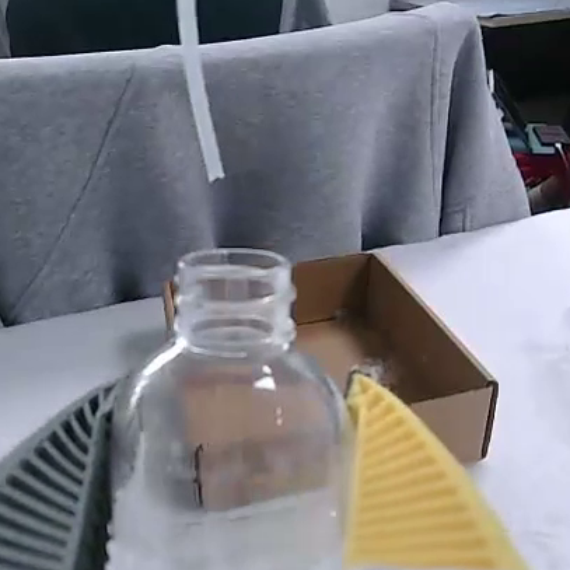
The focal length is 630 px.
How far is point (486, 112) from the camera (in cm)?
49.9
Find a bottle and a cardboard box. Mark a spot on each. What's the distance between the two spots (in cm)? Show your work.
Bottle: pixel (230, 427), depth ≈ 9.9 cm
Cardboard box: pixel (357, 313), depth ≈ 45.8 cm
Gap across the image ≈ 10.5 cm
Depth gap = 45.8 − 9.9 = 35.9 cm
Distance = √(gap across the image² + depth gap²) = √(10.5² + 35.9²) = 37.4 cm
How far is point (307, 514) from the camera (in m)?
0.100
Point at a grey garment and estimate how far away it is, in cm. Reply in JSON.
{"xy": [9, 192], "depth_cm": 45.5}
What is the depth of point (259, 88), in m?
0.454
